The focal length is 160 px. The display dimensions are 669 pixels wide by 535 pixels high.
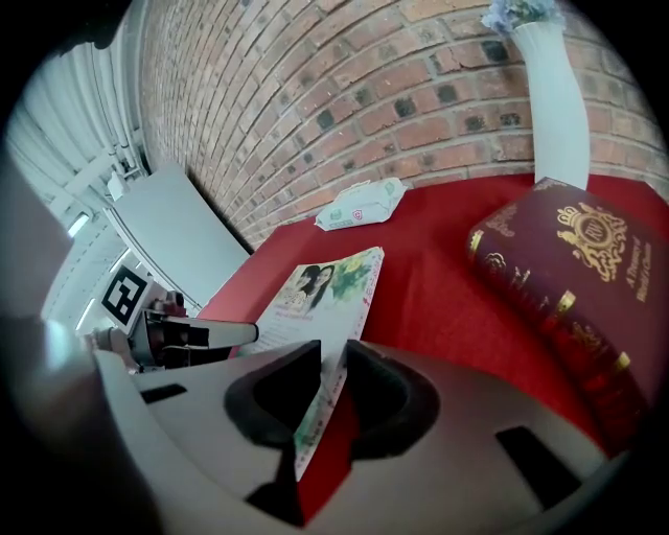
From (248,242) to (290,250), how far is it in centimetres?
88.9

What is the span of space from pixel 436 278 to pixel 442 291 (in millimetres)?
17

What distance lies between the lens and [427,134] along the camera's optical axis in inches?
8.91

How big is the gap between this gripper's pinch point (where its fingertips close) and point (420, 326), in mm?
82

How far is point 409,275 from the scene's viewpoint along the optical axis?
162 millimetres

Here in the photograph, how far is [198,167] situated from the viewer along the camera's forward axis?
709mm

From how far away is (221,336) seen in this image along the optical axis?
5.39 inches

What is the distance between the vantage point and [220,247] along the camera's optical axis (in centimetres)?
91.9

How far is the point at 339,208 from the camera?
300 millimetres

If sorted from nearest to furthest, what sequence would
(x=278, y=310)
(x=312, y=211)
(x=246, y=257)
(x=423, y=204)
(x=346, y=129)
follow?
(x=278, y=310) → (x=423, y=204) → (x=346, y=129) → (x=312, y=211) → (x=246, y=257)

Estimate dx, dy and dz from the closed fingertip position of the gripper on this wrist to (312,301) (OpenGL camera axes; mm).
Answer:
(-16, 11, -67)

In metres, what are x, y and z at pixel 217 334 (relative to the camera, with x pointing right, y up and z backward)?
(-0.120, -0.074, -0.135)

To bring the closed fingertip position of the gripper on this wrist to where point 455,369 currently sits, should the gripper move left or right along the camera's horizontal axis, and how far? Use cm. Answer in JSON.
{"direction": "right", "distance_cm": 6.4}

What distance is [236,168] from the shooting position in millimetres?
566

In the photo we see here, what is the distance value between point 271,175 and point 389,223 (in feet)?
1.568

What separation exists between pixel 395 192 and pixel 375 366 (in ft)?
0.925

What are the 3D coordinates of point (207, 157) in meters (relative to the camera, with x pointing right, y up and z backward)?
(-0.652, 0.559, -0.593)

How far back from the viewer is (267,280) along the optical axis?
336 mm

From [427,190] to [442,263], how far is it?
220 mm

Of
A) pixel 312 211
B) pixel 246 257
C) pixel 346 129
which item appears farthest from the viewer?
pixel 246 257

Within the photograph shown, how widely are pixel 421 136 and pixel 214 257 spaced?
117.5cm

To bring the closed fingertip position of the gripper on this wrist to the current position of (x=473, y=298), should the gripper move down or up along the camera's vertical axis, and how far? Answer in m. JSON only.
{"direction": "up", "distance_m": 0.024}

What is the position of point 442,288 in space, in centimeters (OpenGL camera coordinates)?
(10.4, -2.3, -13.0)

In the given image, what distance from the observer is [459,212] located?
0.613 feet

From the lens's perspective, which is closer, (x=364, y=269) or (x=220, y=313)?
(x=364, y=269)

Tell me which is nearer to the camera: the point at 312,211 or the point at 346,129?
the point at 346,129
